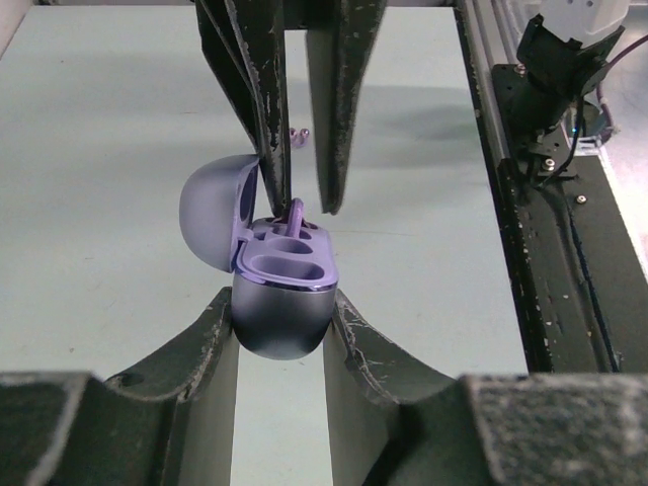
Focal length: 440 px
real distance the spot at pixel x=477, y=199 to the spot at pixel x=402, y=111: 162 mm.
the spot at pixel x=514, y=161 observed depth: 551 mm.
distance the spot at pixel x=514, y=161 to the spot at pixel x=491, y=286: 172 mm.
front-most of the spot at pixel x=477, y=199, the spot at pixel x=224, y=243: The spot at pixel x=224, y=243.
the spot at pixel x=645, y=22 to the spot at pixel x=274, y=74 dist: 814 mm.
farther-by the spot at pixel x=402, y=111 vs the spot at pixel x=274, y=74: 474 mm.
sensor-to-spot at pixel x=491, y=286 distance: 478 mm.
